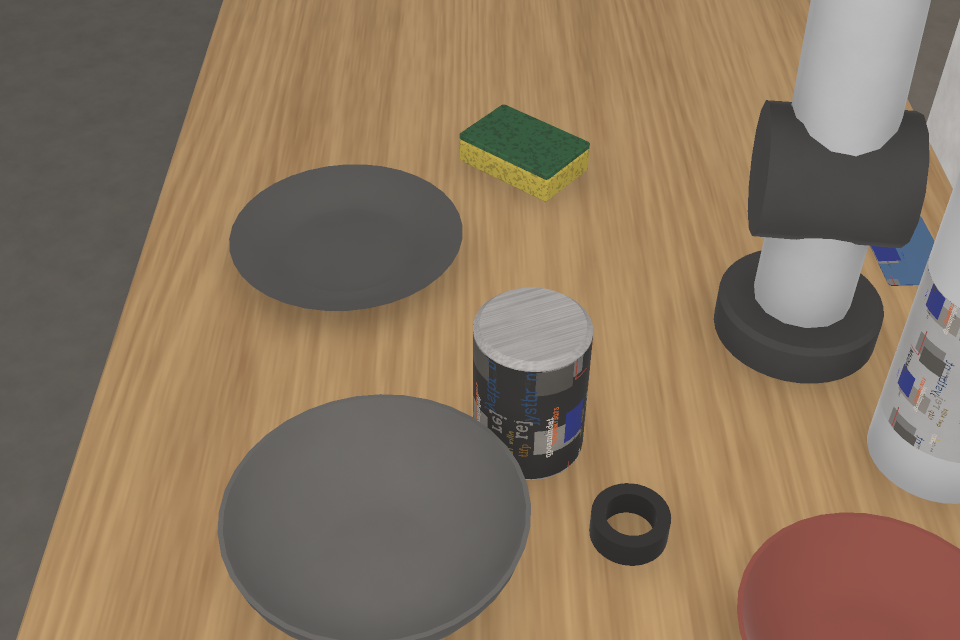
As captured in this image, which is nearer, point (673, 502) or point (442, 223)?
point (673, 502)

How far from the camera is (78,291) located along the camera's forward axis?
2.054m

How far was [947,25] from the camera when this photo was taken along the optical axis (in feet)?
9.047

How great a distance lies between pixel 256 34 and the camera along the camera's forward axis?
46.48 inches

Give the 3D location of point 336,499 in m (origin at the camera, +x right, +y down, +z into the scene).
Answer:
(-0.091, 0.114, 0.737)

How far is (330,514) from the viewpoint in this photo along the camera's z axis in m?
0.731

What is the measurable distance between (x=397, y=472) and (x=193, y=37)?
7.182 feet

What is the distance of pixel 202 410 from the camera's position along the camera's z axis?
0.803 metres

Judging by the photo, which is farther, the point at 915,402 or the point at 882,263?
the point at 882,263

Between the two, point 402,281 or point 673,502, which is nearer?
point 673,502

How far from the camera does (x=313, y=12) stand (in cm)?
121.4

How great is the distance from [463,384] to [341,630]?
0.216 metres

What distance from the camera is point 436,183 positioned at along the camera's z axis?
0.996 metres

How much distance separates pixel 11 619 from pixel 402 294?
100.6cm

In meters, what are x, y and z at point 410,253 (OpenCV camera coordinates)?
(-0.055, -0.053, 0.921)

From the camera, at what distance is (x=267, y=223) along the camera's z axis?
936 millimetres

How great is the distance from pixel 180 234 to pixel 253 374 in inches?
7.04

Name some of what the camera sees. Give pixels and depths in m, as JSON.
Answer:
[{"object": "plate", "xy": [346, 237], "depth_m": 0.936}, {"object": "bowl", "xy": [374, 520], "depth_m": 0.730}]
